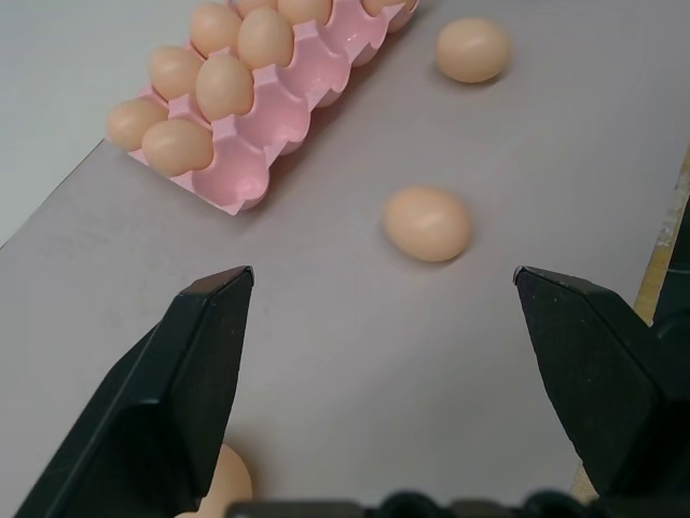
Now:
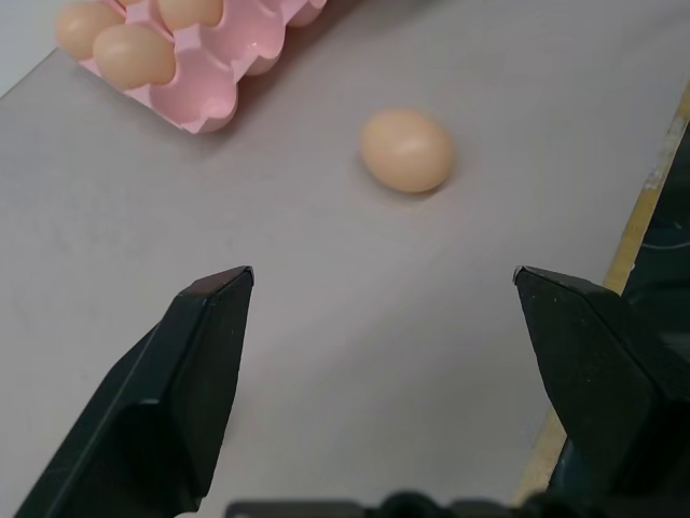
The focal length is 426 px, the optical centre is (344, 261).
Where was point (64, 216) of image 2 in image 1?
[117, 291]
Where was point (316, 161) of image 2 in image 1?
[344, 232]
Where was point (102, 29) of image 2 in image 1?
[150, 124]
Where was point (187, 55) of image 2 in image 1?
[223, 143]
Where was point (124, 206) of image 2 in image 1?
[171, 280]
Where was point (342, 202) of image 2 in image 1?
[370, 270]
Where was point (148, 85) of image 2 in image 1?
[190, 172]
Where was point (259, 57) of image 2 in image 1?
[288, 142]
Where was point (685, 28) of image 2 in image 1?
[681, 90]
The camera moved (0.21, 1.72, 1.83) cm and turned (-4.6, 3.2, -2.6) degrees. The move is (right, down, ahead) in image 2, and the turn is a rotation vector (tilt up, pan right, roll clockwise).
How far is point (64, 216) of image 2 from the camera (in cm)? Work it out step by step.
Same point in image 1: (117, 291)
Lens distortion: small
With the camera's turn undone = (117, 291) rotated by (4.6, -3.2, 2.6) degrees = (85, 246)
Shift in y = 246 - 216 = 30 px
Pixels from centre = 246 - 261 = -15 px
Depth = (focal length * move down - pixels from centre * move ahead) / shift = (426 * 1.72 - (-15) * 1.83) / 30 = (732.72 - (-27.45)) / 30 = 760.17 / 30 = 25.3 cm
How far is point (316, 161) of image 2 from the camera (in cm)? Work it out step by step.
Same point in image 1: (344, 232)
Lens distortion: small
With the camera's turn undone = (344, 232) rotated by (4.6, -3.2, 2.6) degrees = (322, 197)
Shift in y = 197 - 161 = 36 px
Pixels from centre = 197 - 261 = -64 px
Depth = (focal length * move down - pixels from centre * move ahead) / shift = (426 * 1.72 - (-64) * 1.83) / 36 = (732.72 - (-117.12)) / 36 = 849.84 / 36 = 23.6 cm
